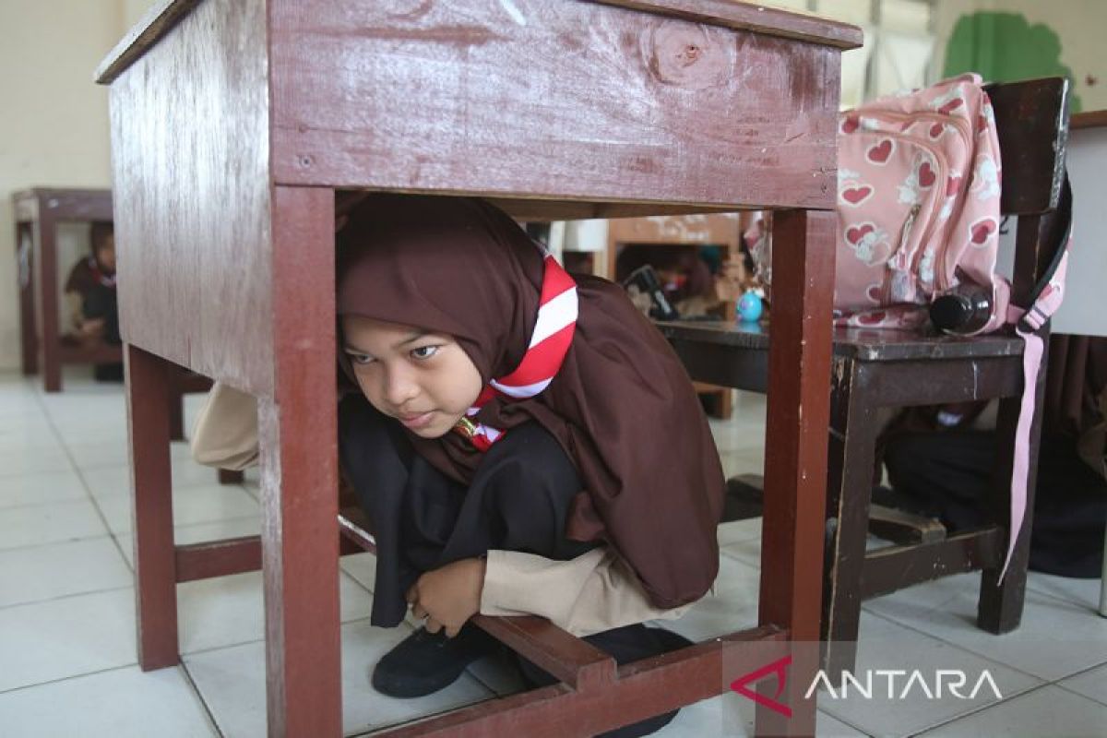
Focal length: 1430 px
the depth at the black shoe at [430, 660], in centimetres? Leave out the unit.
203
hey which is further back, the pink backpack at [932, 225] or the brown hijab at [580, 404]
pink backpack
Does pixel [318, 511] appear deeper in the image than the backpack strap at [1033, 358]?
No.
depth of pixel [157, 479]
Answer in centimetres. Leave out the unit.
204
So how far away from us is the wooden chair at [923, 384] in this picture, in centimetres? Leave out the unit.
203
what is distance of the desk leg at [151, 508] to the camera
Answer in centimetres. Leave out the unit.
204
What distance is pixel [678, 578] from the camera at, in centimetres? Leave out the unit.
178
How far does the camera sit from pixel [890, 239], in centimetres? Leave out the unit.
217
